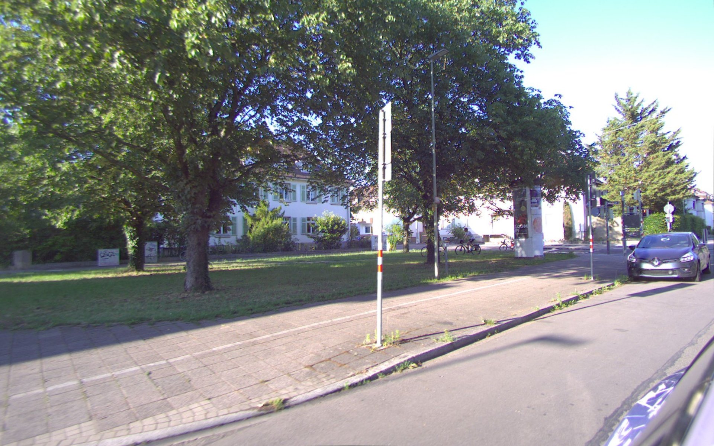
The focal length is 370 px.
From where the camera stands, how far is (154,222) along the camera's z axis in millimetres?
22285

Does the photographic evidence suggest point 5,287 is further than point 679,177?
No

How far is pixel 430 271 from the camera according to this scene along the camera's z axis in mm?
13406

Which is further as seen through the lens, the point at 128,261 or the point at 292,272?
the point at 128,261

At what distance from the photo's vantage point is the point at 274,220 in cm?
3216

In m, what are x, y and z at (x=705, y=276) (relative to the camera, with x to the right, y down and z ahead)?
(10.51, 1.65, 10.99)

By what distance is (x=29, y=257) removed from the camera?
89.0 ft

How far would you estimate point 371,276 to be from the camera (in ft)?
39.6

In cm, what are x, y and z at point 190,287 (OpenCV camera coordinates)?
(-415, 170, 945)

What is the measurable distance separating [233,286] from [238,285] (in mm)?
212

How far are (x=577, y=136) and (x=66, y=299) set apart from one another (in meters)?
27.5

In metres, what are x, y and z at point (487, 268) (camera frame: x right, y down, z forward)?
(5.08, 1.81, 13.90)

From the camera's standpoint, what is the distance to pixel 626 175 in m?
39.5

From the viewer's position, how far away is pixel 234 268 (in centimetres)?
1854

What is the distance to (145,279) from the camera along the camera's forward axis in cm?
1368

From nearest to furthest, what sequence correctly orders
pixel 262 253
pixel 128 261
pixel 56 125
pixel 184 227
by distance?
pixel 56 125 → pixel 184 227 → pixel 128 261 → pixel 262 253

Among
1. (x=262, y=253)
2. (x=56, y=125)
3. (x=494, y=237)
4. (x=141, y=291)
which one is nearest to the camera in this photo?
(x=56, y=125)

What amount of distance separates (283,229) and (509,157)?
22.3 metres

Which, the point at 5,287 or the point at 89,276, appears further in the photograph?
the point at 89,276

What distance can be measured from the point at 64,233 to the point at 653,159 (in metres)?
54.3

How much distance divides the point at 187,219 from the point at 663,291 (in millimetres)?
11726

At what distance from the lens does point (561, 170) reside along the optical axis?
20.3 meters

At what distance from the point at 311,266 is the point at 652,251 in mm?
13563
